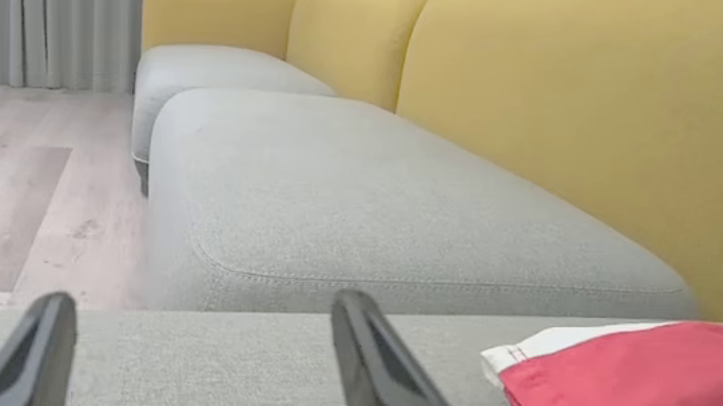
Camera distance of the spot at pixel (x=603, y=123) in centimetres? 102.7 centimetres
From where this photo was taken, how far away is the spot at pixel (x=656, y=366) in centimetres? 32.5 centimetres
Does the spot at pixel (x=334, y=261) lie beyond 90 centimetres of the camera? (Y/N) N
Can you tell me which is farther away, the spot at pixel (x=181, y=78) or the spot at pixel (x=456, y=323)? the spot at pixel (x=181, y=78)
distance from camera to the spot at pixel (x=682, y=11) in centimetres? 94.1 centimetres
